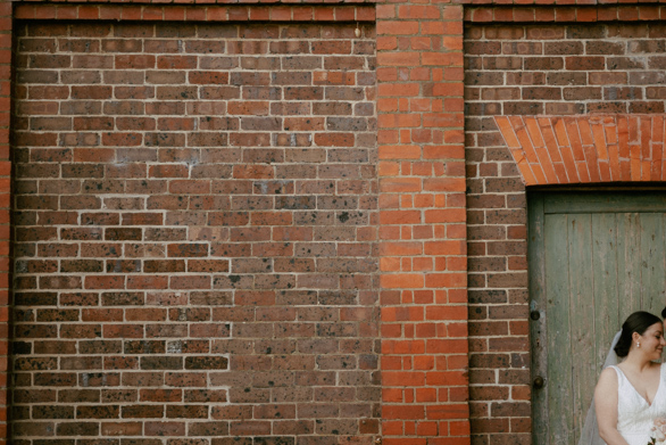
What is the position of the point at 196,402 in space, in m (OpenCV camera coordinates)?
(-0.87, 1.15, 4.43)

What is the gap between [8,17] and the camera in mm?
4555

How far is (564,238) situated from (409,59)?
1599mm

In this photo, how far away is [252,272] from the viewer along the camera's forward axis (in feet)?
14.7

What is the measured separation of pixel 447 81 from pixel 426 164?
566 mm

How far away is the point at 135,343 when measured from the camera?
176 inches

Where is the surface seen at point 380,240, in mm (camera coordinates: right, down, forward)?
(308, 116, 4319)

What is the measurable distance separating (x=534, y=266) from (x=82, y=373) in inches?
120

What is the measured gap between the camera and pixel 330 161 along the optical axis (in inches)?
176

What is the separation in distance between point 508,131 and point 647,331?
60.2 inches

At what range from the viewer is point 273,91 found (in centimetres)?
452

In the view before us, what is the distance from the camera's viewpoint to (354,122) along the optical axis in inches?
176

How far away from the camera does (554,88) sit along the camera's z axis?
4.40m

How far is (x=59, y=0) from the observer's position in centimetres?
453

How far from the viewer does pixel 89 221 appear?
4.56 m

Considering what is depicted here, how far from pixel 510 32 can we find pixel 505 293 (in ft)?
5.76

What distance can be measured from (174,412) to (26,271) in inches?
52.2

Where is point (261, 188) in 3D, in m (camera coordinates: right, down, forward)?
(-0.46, -0.23, 4.49)
